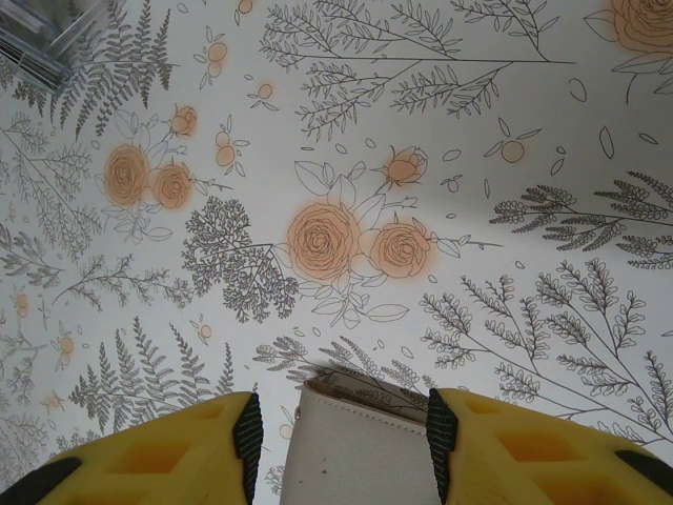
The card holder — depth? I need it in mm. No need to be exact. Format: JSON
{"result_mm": 188}
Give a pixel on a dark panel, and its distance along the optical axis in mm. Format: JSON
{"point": null, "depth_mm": null}
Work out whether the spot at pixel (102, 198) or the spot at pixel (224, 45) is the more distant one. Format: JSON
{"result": "spot at pixel (102, 198)"}
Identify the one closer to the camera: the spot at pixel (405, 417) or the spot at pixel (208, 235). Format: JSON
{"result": "spot at pixel (405, 417)"}
